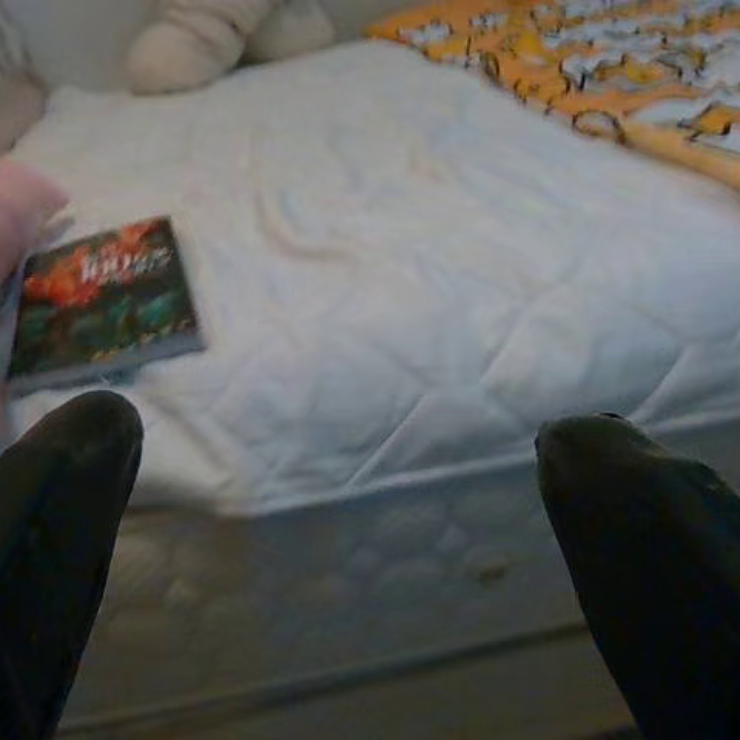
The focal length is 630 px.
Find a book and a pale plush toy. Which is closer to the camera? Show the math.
Book: pixel (105, 304), depth ≈ 49.6 cm
Pale plush toy: pixel (208, 31), depth ≈ 120.2 cm
Depths: 49.6 < 120.2
Answer: book
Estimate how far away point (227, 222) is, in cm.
61.8
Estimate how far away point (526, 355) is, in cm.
43.5
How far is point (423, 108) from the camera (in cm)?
83.8
